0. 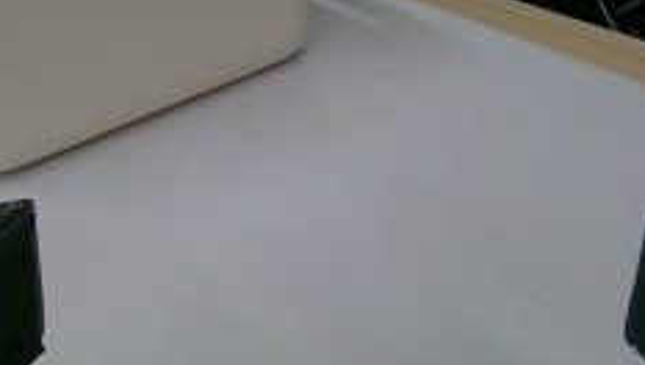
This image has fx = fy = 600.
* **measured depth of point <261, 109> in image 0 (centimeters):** 36.3
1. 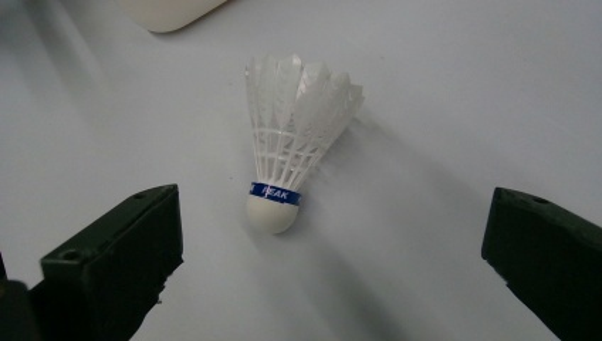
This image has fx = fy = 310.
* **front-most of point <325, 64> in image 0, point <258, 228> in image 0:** point <258, 228> in image 0
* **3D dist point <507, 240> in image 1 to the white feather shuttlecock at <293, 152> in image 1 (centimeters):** 9.0
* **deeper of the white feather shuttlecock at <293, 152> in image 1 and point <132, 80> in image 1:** point <132, 80> in image 1
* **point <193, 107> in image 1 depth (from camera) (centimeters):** 20.9
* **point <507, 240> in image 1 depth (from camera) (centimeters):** 8.0
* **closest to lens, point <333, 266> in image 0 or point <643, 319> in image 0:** point <643, 319> in image 0
